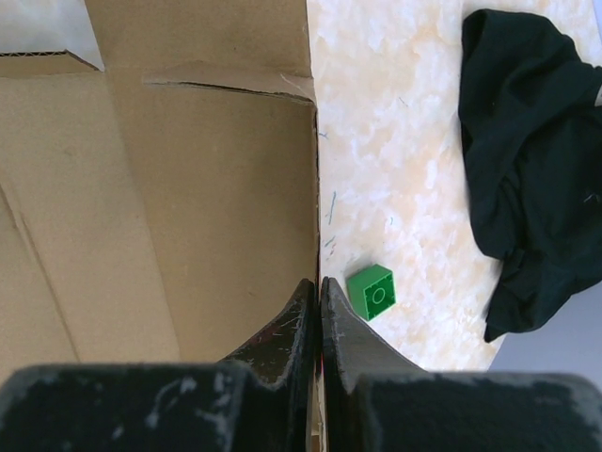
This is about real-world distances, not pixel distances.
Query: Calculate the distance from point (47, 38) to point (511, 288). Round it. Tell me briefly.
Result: 45 centimeters
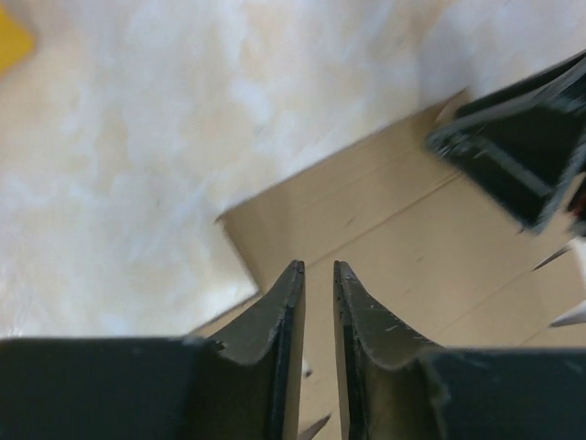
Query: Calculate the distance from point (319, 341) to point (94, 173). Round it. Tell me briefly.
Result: 15 centimeters
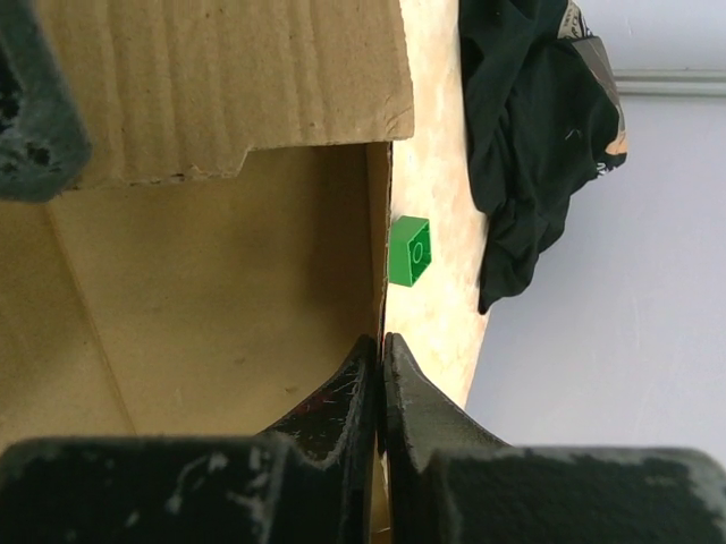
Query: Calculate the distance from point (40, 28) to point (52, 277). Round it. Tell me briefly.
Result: 10 centimeters
